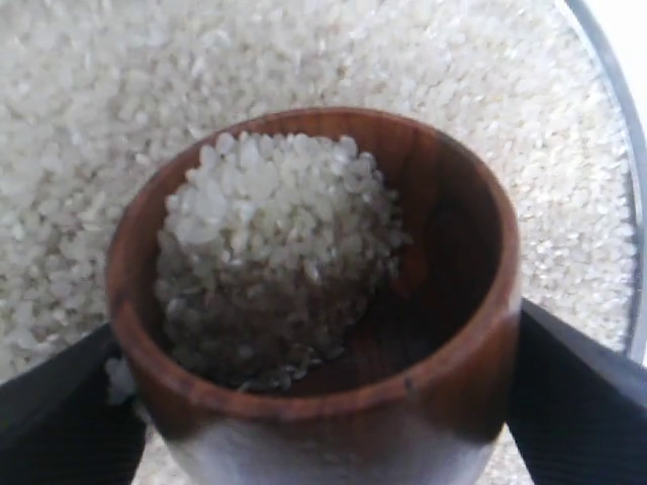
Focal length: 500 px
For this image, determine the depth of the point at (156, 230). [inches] 4.0 inches
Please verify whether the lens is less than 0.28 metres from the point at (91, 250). yes
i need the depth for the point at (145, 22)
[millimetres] 129 millimetres
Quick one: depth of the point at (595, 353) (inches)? 3.3 inches
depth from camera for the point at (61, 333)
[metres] 0.128 metres
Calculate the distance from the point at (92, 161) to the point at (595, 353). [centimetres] 12.0 centimetres
